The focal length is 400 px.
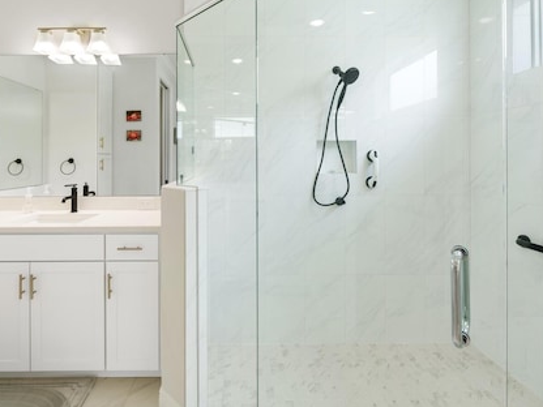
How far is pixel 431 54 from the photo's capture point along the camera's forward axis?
1192 mm

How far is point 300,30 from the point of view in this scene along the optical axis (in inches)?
59.0

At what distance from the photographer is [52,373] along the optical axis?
2.12 m

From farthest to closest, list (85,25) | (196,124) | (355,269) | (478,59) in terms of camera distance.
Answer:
(85,25)
(196,124)
(355,269)
(478,59)

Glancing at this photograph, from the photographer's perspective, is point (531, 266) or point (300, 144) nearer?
point (531, 266)

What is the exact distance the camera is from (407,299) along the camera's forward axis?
128 centimetres

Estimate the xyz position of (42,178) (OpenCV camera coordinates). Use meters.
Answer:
(-1.56, -0.17, 2.58)

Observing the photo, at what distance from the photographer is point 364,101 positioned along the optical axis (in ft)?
4.37

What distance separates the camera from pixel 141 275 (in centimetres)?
212

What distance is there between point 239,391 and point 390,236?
3.09ft

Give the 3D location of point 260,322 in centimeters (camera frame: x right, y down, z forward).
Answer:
(-5, 48, 161)

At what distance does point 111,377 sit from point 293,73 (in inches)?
74.2

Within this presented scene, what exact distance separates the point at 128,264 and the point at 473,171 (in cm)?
170

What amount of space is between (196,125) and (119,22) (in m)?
1.27

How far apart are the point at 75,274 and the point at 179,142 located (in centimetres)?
91

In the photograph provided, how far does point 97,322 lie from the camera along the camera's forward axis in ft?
6.90

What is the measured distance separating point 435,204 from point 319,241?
410 mm

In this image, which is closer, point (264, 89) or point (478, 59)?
point (478, 59)

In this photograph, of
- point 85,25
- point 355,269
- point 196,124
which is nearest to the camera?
point 355,269

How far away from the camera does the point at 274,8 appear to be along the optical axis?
1.55 metres

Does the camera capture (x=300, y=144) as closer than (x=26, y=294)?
Yes

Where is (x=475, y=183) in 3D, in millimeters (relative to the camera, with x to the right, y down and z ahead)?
(580, -60, 1179)

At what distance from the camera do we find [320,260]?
1.45m
